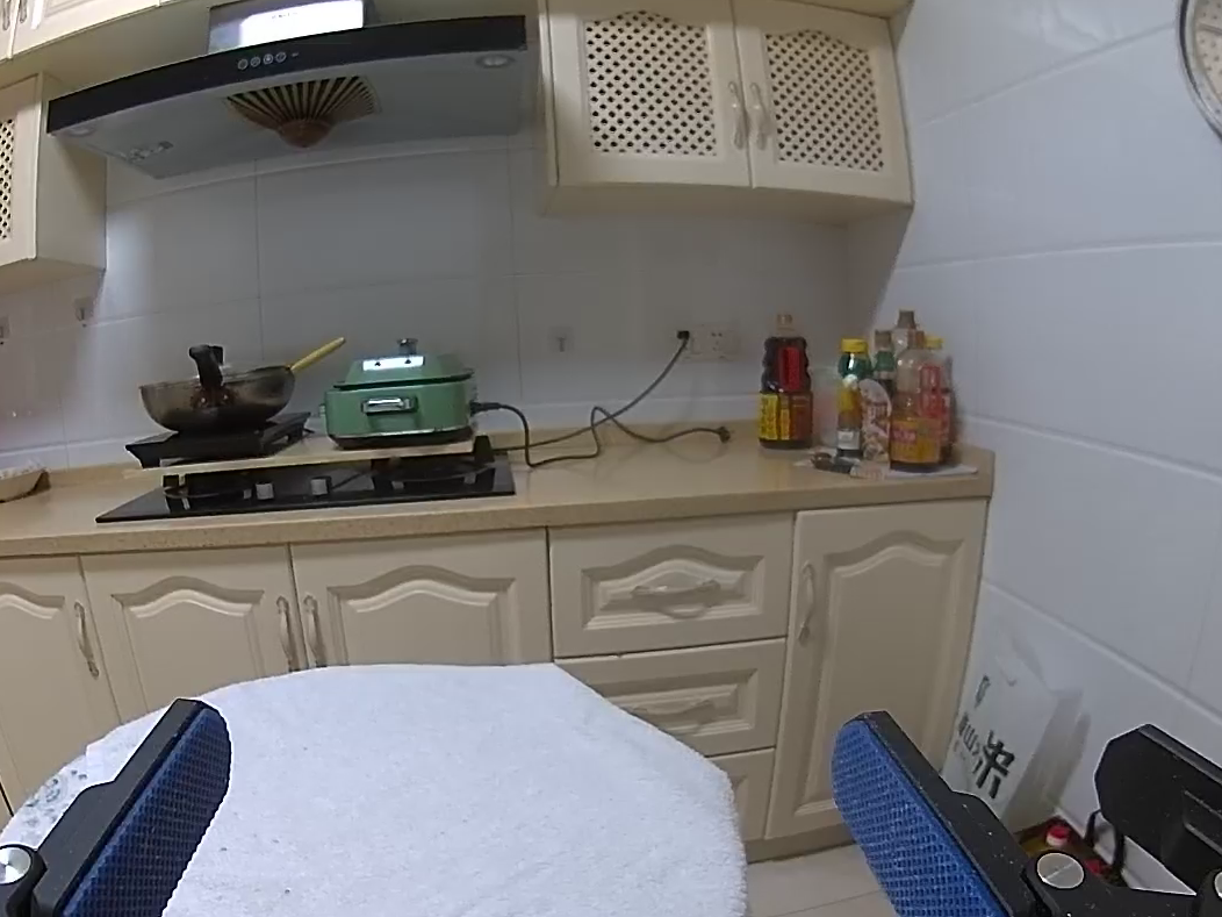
Width of the green cooker at (x=405, y=398) please. Measure in m.
Answer:
~0.16 m
how far away is the stove at (x=431, y=475) from the camera in this shot
Measure in m.
Answer:
~1.29 m
dist the wok at (x=211, y=402) to the green cooker at (x=405, y=398) in m?
Answer:
~0.38 m
Please, the length of the green cooker at (x=405, y=398) in m?
Answer:
~0.26 m
